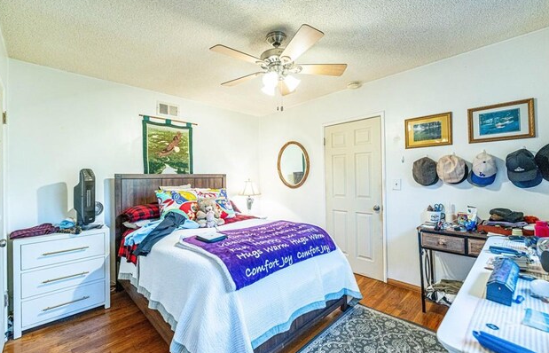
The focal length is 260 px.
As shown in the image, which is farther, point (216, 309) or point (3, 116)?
point (3, 116)

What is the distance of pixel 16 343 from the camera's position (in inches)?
78.2

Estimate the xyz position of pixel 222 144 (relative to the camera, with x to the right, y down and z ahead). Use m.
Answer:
(-0.85, -0.53, 4.16)

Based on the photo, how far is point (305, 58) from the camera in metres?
2.52

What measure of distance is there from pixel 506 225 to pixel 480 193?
46cm

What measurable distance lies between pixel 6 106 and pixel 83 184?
3.17 ft

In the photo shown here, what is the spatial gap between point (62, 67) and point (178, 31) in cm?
157

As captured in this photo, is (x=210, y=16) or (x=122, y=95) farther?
(x=122, y=95)

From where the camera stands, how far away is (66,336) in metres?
2.08

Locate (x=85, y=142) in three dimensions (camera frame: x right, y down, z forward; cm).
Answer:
(-212, -38, 285)

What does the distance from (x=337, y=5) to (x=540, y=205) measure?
228 centimetres

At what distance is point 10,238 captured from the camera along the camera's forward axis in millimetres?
2211

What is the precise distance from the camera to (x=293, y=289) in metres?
1.87

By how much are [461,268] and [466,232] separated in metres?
0.63

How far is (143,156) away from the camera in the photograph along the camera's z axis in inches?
129

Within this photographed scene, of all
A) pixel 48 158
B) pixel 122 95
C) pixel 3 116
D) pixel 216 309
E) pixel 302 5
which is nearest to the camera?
pixel 216 309

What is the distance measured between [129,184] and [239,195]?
167cm

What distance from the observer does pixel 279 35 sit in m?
2.03

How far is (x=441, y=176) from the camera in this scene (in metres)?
2.57

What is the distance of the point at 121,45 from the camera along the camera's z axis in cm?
221

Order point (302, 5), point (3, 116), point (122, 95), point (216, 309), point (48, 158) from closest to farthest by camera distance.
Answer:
point (216, 309)
point (302, 5)
point (3, 116)
point (48, 158)
point (122, 95)

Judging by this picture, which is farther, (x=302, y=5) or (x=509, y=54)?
(x=509, y=54)

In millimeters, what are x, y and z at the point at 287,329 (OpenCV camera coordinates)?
(91, 1047, 1747)
